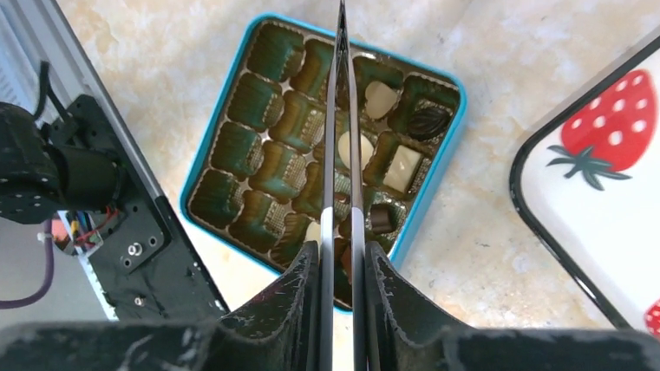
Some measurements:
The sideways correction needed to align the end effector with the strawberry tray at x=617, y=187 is 0.192 meters right.
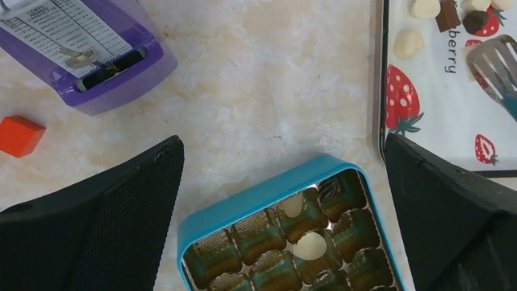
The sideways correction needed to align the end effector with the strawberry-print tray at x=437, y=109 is 0.182 meters right.
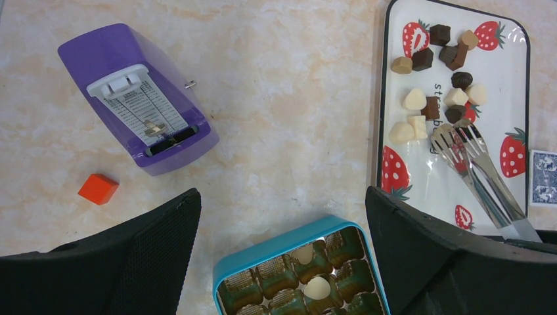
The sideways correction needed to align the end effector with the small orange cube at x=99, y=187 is 0.196 meters left.
